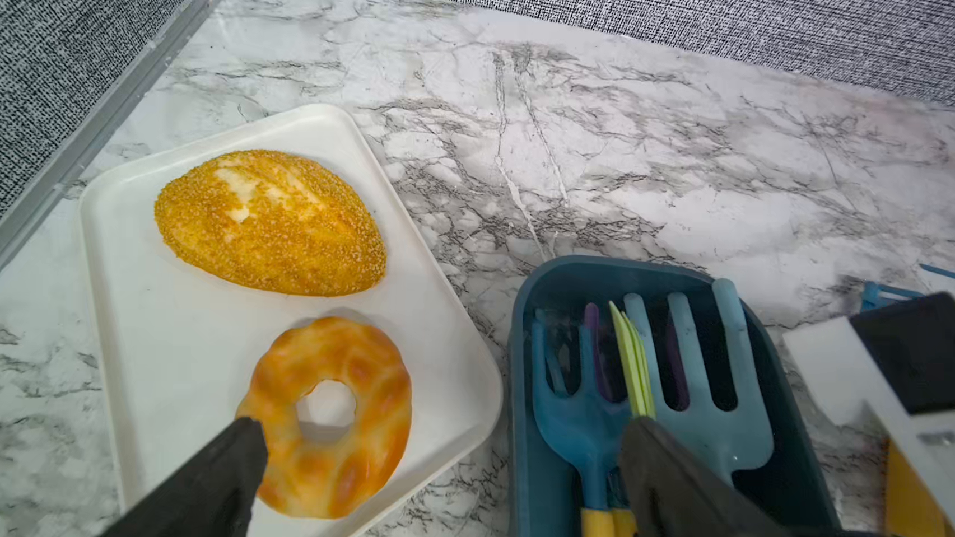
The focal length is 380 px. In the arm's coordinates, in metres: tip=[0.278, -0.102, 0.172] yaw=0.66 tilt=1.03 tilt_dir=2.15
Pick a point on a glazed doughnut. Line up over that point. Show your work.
Glazed doughnut: pixel (321, 479)
Spot straight below the gripper: (403, 454)
Error right in the picture ~ -0.045 m
Error up in the picture ~ -0.012 m
Picture right, in the arm's axes = (cos(yaw), sin(yaw)) = (cos(0.66), sin(0.66)) = (0.790, 0.613)
Picture up, in the arm's axes = (-sin(yaw), cos(yaw)) = (-0.613, 0.790)
Move = error right * picture right + error up * picture up = -0.045 * (0.790, 0.613) + (-0.012) * (-0.613, 0.790) = (-0.028, -0.037) m
New position = tip + move = (0.278, -0.102) + (-0.028, -0.037) = (0.250, -0.139) m
Distance to move = sqrt((-0.028)**2 + (-0.037)**2) = 0.046 m
Lined up already (within 0.02 m)? 0.046 >= 0.02, so no
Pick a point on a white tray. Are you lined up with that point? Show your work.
White tray: pixel (186, 330)
Spot straight below the gripper: (403, 454)
Error right in the picture ~ -0.151 m
Error up in the picture ~ 0.069 m
Picture right, in the arm's axes = (cos(yaw), sin(yaw)) = (cos(0.66), sin(0.66)) = (0.790, 0.613)
Picture up, in the arm's axes = (-sin(yaw), cos(yaw)) = (-0.613, 0.790)
Move = error right * picture right + error up * picture up = -0.151 * (0.790, 0.613) + 0.069 * (-0.613, 0.790) = (-0.162, -0.038) m
New position = tip + move = (0.278, -0.102) + (-0.162, -0.038) = (0.116, -0.140) m
Distance to move = sqrt((-0.162)**2 + (-0.038)**2) = 0.166 m
Lined up (within 0.02 m)? 0.166 >= 0.02, so no
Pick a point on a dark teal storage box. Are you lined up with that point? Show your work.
Dark teal storage box: pixel (571, 281)
Spot straight below the gripper: (403, 454)
Error right in the picture ~ 0.106 m
Error up in the picture ~ 0.094 m
Picture right, in the arm's axes = (cos(yaw), sin(yaw)) = (cos(0.66), sin(0.66)) = (0.790, 0.613)
Picture up, in the arm's axes = (-sin(yaw), cos(yaw)) = (-0.613, 0.790)
Move = error right * picture right + error up * picture up = 0.106 * (0.790, 0.613) + 0.094 * (-0.613, 0.790) = (0.026, 0.139) m
New position = tip + move = (0.278, -0.102) + (0.026, 0.139) = (0.304, 0.037) m
Distance to move = sqrt(0.026**2 + 0.139**2) = 0.141 m
Lined up (within 0.02 m)? 0.141 >= 0.02, so no
